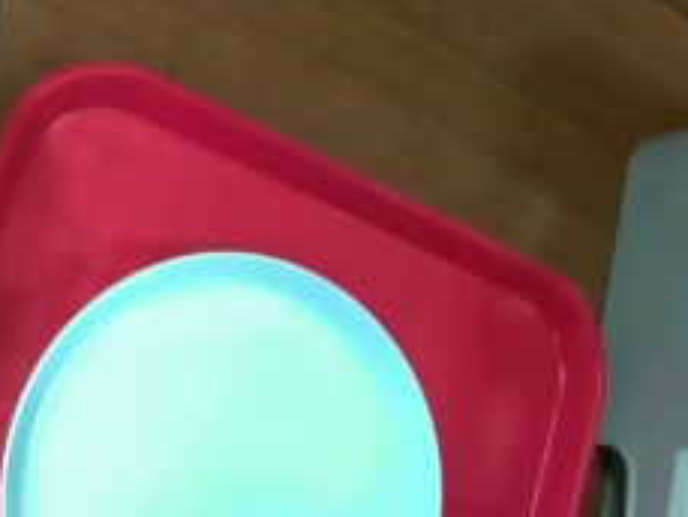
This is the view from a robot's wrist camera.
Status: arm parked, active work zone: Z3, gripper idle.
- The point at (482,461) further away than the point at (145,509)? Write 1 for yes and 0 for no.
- 1
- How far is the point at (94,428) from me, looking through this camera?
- 36.1 cm
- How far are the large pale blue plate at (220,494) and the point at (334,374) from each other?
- 7.2 cm
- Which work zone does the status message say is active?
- Zone Z3
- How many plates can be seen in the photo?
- There is one plate.
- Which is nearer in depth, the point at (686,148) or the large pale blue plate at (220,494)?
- the large pale blue plate at (220,494)
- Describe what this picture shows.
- A round pale blue plate sits on a red tray with rounded corners, on a brown wood-look surface with a grey object at the right edge.
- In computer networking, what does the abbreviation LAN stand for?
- Local area network
